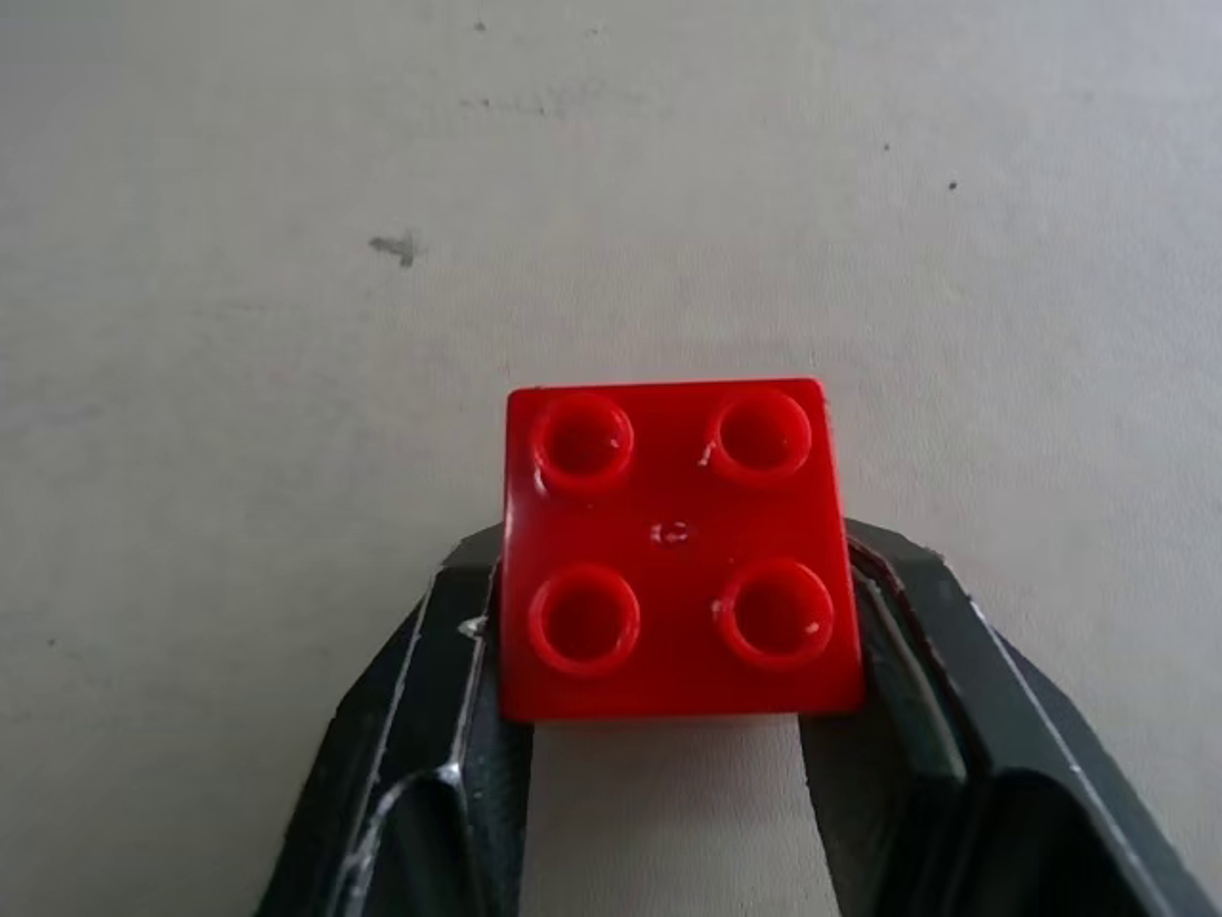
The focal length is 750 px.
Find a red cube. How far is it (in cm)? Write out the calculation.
Pixel: (671, 547)
Endpoints: (503, 556), (847, 545)
Apparent span = √((847 − 503)² + (556 − 545)²) = 344 px
Actual span ≈ 3.2 cm
Distance from the camera = focal length × actual span ÷ apparent span = 750 × 3.2 ÷ 344 = 7.0 cm
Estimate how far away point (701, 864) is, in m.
0.08
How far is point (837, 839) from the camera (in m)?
0.07
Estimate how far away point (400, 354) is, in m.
0.12
